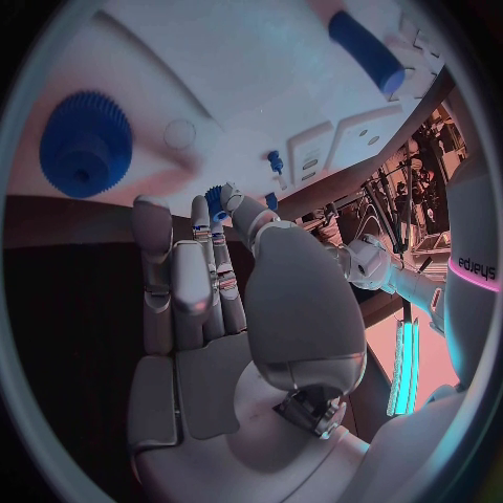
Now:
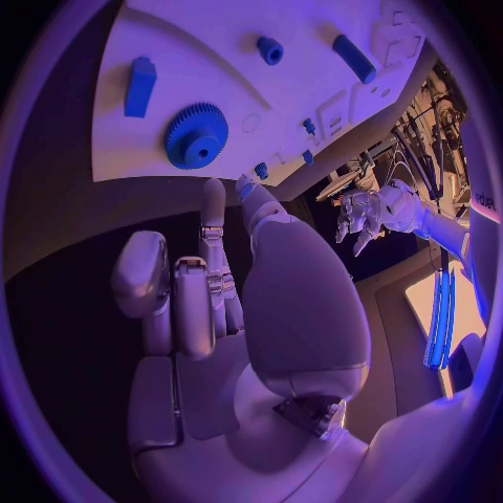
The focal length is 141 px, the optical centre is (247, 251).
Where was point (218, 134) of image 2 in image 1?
[110, 149]
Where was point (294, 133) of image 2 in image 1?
[254, 167]
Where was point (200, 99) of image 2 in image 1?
[91, 85]
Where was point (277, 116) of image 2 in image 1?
[226, 136]
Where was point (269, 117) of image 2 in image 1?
[214, 135]
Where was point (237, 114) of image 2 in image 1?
[156, 119]
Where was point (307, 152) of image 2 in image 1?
[271, 195]
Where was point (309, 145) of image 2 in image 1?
[274, 186]
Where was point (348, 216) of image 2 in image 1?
hidden
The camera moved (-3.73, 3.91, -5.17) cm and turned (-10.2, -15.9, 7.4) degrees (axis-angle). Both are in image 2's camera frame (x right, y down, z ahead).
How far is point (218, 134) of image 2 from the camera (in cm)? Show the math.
Same point in image 1: (110, 149)
Lens distortion: too large to triangulate
Estimated depth ≈ 10.6 cm
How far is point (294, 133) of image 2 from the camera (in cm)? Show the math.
Same point in image 1: (254, 167)
Lens distortion: too large to triangulate
Estimated depth ≈ 18.7 cm
